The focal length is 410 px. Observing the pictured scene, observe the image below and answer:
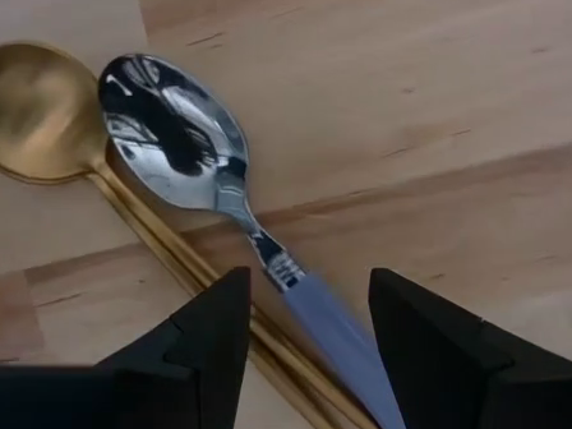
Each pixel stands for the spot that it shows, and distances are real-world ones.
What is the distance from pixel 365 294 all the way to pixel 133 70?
97 mm

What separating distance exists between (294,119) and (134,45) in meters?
0.06

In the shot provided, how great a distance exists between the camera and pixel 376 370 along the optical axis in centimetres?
13.2

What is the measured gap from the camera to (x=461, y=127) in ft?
0.43

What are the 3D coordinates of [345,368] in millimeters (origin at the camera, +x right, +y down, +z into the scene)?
(19, 49, 131)

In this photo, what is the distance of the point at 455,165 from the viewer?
0.430 ft

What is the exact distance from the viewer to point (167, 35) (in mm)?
127

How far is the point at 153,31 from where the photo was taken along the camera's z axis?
5.01 inches

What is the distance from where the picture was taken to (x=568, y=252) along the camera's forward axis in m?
0.13

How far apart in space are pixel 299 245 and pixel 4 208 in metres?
0.10

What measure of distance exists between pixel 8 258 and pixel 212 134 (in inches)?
3.21

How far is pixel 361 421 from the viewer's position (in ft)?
0.45

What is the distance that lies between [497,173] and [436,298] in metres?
0.07

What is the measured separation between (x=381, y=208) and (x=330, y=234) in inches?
0.71

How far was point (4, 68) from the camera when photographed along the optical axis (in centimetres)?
11.2

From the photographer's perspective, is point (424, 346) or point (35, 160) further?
point (35, 160)

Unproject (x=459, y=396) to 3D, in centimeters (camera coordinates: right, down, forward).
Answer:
(2.7, 2.9, 6.5)

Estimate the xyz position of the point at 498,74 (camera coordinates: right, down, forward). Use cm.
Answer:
(6.6, -4.3, 12.8)

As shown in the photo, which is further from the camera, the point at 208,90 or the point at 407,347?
the point at 208,90

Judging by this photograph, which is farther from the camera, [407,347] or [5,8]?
[5,8]

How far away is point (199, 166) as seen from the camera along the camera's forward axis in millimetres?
120
